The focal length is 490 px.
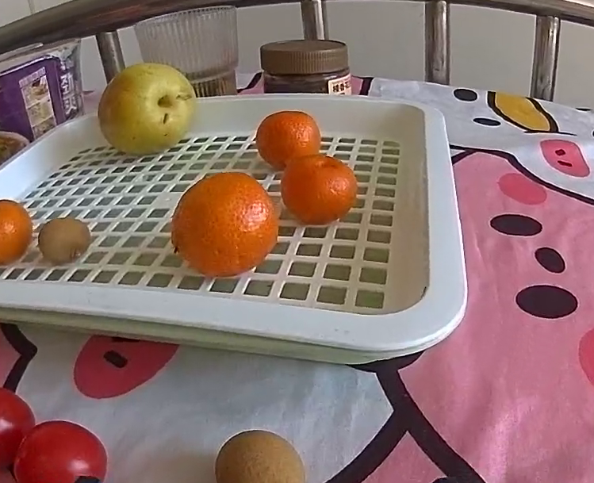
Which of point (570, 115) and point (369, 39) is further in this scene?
point (369, 39)

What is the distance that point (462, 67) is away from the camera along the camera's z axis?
146.7 centimetres

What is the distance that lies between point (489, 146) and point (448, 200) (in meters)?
0.17

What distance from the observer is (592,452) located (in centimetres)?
13.7

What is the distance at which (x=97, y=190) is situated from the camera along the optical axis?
31.9cm

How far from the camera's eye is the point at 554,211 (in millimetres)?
274

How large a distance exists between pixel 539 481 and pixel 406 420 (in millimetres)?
52

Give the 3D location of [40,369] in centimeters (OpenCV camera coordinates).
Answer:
(-11.4, 5.2, 18.9)

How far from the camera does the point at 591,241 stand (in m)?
0.25

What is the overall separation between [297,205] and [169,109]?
143 millimetres

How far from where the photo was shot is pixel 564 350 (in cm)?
17.9

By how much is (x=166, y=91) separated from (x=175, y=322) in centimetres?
22.1

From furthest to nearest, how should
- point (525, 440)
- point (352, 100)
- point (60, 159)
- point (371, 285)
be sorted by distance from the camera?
point (60, 159), point (352, 100), point (371, 285), point (525, 440)

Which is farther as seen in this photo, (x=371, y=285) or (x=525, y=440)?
(x=371, y=285)

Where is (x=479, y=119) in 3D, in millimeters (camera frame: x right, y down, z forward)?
(165, -117, 416)

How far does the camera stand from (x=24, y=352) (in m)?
0.20

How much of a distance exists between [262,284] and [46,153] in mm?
264

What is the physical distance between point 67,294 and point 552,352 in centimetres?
19.4

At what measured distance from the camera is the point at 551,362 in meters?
0.17

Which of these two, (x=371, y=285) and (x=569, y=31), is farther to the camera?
(x=569, y=31)

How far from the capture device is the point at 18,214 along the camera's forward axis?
24.0 centimetres

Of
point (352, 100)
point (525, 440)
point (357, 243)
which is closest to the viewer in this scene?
point (525, 440)

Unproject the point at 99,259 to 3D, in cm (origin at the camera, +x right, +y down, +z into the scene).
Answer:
(-10.1, 0.6, 23.8)
